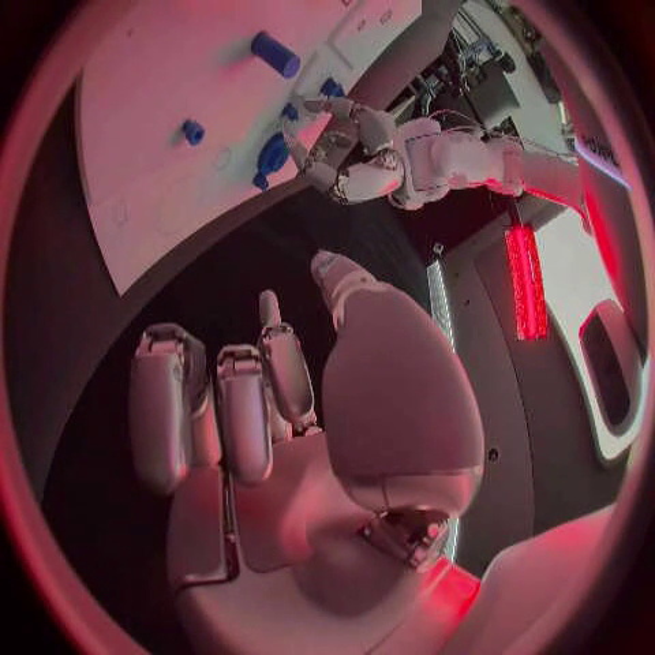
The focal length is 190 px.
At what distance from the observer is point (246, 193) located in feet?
0.850

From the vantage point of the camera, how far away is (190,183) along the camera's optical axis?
140 millimetres

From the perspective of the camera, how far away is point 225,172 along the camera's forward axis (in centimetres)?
17.9

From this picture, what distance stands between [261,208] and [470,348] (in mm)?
2166

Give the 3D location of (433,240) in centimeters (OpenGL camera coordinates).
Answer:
(173.4, 108.1, -249.0)

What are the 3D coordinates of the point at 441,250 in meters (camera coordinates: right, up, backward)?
(1.907, 0.982, -2.525)

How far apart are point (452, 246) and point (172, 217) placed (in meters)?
3.319

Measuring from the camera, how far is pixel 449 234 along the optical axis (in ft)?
7.652

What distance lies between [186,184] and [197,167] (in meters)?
0.019

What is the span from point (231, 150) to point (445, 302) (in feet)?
8.708

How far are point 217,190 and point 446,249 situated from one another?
3244 millimetres

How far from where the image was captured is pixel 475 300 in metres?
1.764

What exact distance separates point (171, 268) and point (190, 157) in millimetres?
166

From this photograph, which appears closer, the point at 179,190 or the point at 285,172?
the point at 179,190

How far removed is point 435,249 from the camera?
2.549 meters

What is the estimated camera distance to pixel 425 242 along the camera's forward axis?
2538mm

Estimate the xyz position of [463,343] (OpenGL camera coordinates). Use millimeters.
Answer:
(1562, -153, -1705)

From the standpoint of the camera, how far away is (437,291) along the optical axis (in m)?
2.355

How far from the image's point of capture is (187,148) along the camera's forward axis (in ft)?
0.347
